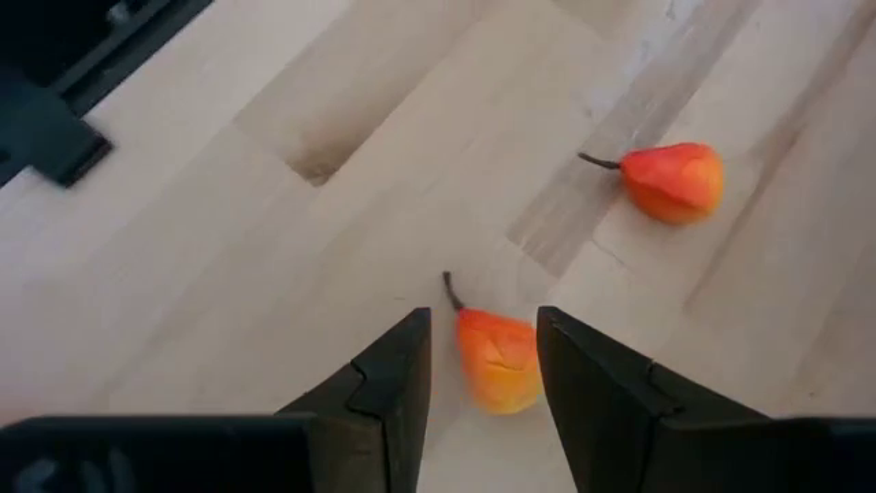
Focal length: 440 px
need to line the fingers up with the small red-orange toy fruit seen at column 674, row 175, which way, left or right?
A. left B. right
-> B. right
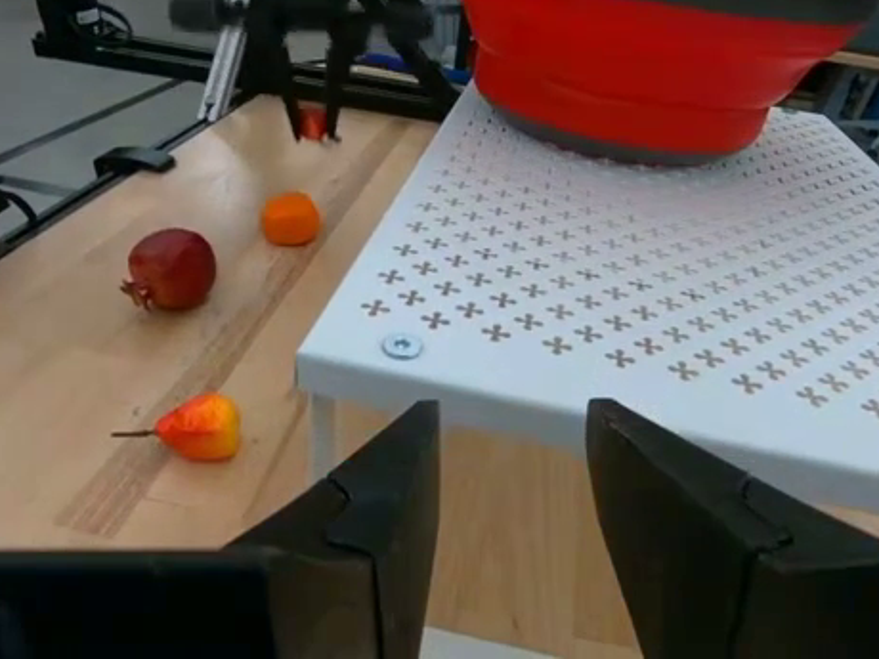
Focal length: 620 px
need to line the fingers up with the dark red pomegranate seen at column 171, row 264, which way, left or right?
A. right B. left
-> B. left
